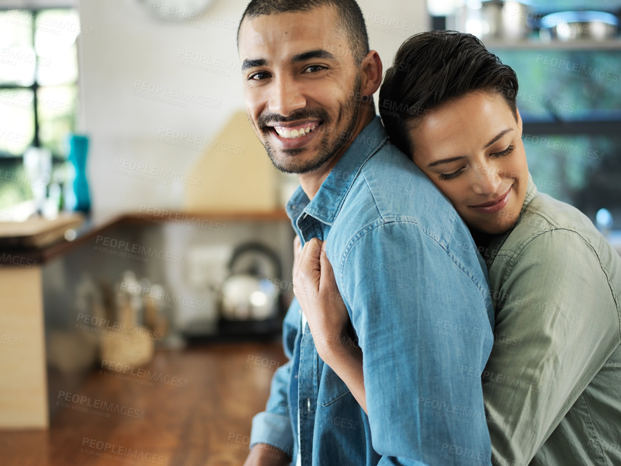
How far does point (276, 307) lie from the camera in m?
2.33

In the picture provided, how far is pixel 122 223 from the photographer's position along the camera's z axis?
2348mm

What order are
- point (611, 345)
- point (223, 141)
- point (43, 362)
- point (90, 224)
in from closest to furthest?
point (611, 345) → point (43, 362) → point (90, 224) → point (223, 141)

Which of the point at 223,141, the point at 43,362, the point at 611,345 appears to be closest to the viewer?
the point at 611,345

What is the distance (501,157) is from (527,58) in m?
2.06

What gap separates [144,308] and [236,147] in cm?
80

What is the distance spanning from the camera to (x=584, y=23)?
229 centimetres

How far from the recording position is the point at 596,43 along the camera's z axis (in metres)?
2.29

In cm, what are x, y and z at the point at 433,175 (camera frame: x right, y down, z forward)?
(18, -9, 80)

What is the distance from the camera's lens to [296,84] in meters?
0.81

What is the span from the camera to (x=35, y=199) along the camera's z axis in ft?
7.22

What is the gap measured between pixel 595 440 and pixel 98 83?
2325 millimetres

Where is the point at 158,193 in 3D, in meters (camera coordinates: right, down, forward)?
(-0.69, -0.18, 2.46)

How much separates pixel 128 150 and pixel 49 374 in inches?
46.3

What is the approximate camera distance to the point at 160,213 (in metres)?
2.42

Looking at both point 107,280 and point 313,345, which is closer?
point 313,345

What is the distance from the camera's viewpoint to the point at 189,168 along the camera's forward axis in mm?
2422

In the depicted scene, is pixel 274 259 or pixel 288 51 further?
pixel 274 259

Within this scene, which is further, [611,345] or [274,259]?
[274,259]

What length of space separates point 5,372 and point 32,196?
5.31 ft

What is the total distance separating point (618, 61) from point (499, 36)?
811 millimetres

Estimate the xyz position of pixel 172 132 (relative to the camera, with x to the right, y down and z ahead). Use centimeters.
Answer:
(-61, -45, 242)

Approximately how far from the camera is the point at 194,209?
235cm
